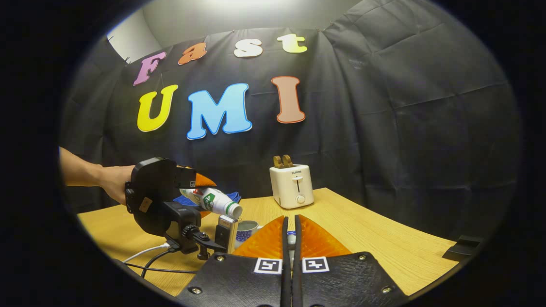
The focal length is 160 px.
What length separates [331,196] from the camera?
0.541m

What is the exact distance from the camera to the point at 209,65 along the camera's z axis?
2.707 ft

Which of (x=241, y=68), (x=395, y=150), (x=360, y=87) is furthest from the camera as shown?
(x=241, y=68)

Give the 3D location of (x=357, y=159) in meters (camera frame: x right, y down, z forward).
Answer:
(0.384, 0.035, 0.631)

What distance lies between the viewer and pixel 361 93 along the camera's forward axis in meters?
0.597

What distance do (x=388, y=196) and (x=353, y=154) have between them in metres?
0.277

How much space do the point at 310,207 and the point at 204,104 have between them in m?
0.775

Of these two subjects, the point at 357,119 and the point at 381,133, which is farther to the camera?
the point at 357,119

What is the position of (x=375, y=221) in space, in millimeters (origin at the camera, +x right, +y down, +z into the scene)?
(218, 173, 253)

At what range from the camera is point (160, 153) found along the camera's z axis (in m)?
0.716

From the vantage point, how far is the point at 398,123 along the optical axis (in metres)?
0.425

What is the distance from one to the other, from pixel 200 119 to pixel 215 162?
274 mm

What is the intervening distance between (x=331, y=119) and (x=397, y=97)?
385 millimetres

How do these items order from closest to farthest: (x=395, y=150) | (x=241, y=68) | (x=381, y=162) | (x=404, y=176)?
(x=404, y=176) → (x=395, y=150) → (x=381, y=162) → (x=241, y=68)

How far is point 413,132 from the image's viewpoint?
14.30 inches

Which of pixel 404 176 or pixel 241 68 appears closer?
pixel 404 176

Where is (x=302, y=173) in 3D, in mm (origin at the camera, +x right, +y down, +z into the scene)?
(96, 77, 502)

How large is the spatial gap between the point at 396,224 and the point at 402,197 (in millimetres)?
291

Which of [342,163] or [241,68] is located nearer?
[342,163]

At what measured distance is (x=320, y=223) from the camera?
336 mm

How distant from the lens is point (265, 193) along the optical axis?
738mm

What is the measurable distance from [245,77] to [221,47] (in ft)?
1.568

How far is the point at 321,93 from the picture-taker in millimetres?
792
